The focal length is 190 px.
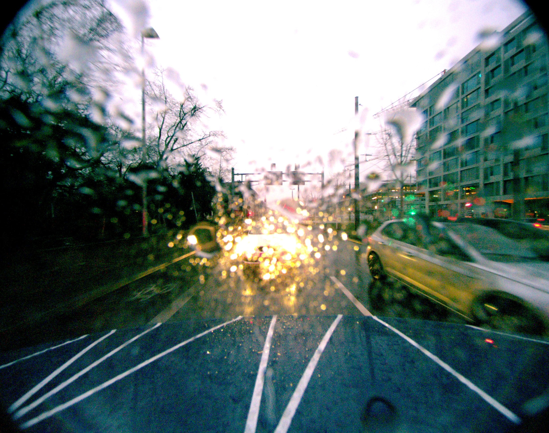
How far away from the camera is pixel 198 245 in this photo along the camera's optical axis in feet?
36.4

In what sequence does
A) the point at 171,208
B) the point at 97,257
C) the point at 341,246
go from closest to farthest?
the point at 97,257, the point at 341,246, the point at 171,208

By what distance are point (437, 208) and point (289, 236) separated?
169ft

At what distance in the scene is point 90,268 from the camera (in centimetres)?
478

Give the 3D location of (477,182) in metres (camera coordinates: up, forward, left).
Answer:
(7.03, 38.02, -39.87)

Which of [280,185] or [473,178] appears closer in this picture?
[280,185]

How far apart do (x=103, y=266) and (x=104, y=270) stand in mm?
130

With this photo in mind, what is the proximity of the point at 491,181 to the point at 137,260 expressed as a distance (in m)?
51.2

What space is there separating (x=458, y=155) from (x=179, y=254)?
5732 cm

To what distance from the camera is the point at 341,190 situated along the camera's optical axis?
60.8 ft

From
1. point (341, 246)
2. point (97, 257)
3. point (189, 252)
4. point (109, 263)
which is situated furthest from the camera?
point (341, 246)

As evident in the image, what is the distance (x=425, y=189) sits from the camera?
168 ft

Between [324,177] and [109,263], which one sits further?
[324,177]

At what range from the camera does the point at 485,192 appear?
1377 inches

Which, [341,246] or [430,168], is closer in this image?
[341,246]

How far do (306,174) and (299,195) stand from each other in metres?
21.2

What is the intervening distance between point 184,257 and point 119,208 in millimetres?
5303

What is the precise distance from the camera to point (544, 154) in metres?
27.0

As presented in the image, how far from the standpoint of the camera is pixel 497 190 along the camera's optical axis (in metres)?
33.1

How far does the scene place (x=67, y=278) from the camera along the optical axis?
14.0 ft

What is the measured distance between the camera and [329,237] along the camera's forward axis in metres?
14.4

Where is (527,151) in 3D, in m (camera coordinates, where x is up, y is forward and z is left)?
(10.08, 29.03, -37.89)

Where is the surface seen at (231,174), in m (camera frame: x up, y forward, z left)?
(4.71, 20.41, 4.65)
